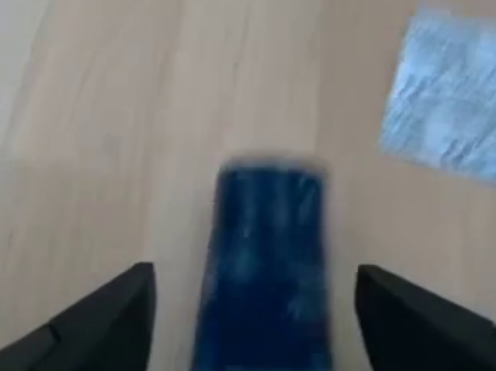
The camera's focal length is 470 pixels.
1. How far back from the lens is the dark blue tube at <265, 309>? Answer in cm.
9.3 cm.
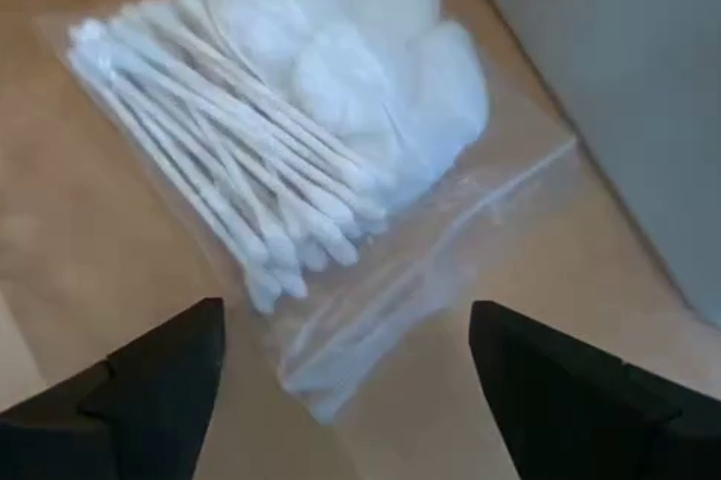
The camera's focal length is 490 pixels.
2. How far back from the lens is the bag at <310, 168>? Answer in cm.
11.3 cm.
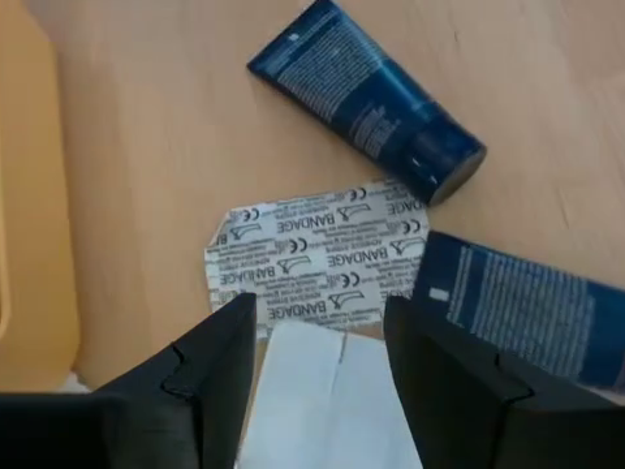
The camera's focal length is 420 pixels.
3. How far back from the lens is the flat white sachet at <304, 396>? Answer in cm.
15.8 cm.
